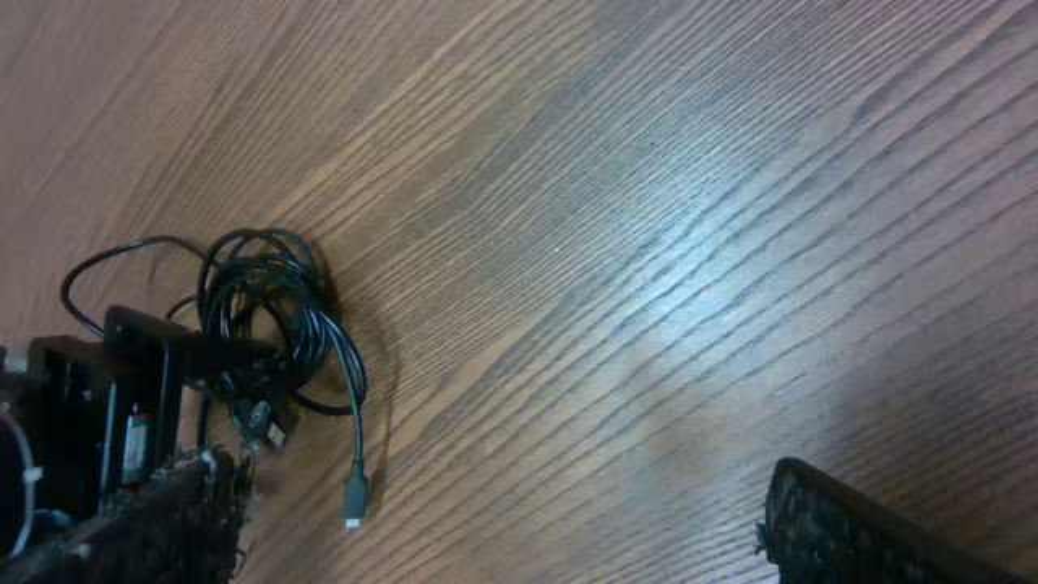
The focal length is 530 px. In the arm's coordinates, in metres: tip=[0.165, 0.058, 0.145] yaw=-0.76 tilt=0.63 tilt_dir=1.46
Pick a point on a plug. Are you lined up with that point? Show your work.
Plug: pixel (354, 493)
Going straight down, the gripper lands at: (656, 387)
Offset right in the image ≈ -0.169 m
Offset up in the image ≈ -0.070 m
Image right, in the arm's axes = (cos(yaw), sin(yaw)) = (cos(-0.76), sin(-0.76)) = (0.725, -0.689)
Image up, in the arm's axes = (-sin(yaw), cos(yaw)) = (0.689, 0.725)
Move = offset right × image right + offset up × image up = -0.169 × (0.725, -0.689) + (-0.070) × (0.689, 0.725) = (-0.171, 0.066) m
Goal = tip + move = (0.165, 0.058) + (-0.171, 0.066) = (-0.006, 0.124) m
Length of the move = √((-0.171)² + 0.066²) = 0.183 m
Lined up (within 0.02 m)? 0.183 ≥ 0.02, so no
